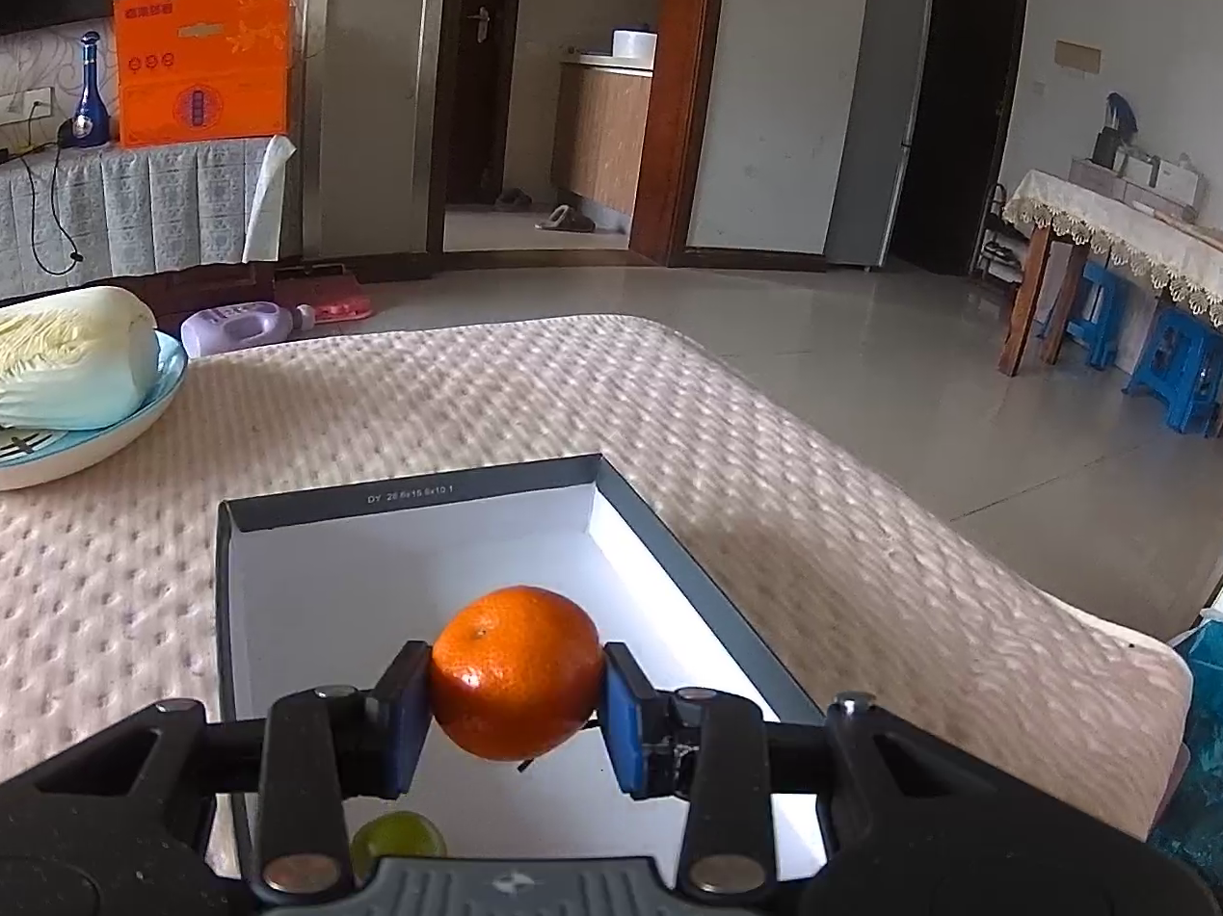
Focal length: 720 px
[request] Is less or more of the green fruit at [399, 837] found on the photo's right half than on its left half?
[reply] Less
[request] To shift the view from the green fruit at [399, 837] toward the napa cabbage at [28, 355], should the camera pan right or left?
[reply] Left
[request] If the napa cabbage at [28, 355] stays put and the orange tangerine at [517, 673] is nudged sideways toward it, is the orange tangerine at [517, 673] nudged left or right?
[reply] Left
